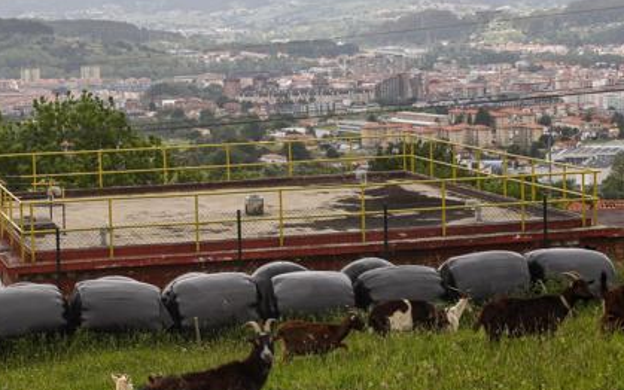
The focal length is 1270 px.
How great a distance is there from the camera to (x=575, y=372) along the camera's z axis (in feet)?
34.6

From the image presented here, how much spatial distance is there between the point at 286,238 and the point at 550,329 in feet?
34.8

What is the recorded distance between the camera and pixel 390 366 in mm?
12569

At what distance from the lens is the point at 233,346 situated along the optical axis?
54.5 ft

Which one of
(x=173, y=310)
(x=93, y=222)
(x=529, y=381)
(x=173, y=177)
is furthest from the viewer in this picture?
(x=173, y=177)

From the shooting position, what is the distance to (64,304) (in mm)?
17601

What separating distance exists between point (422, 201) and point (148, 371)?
50.5ft

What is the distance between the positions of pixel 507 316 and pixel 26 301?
699cm

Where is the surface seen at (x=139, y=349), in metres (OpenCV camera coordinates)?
(-2.32, 2.07, 16.90)

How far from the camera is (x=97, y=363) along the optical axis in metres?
15.8

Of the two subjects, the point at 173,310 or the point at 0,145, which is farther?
the point at 0,145

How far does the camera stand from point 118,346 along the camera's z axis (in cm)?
1729

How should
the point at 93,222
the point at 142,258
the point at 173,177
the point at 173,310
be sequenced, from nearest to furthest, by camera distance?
1. the point at 173,310
2. the point at 142,258
3. the point at 93,222
4. the point at 173,177

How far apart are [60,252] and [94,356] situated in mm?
5806

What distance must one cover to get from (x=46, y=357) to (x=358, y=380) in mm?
6071

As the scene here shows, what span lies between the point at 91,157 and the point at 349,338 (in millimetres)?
33298

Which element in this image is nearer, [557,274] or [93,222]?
[557,274]

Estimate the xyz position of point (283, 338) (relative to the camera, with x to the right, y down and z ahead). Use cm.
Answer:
(-32, 162, 1425)

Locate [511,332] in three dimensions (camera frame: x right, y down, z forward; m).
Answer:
(2.12, 1.47, 13.59)

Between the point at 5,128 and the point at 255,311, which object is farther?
the point at 5,128

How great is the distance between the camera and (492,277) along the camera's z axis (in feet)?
62.1

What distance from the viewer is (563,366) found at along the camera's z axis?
35.6 ft

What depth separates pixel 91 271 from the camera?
2206 cm
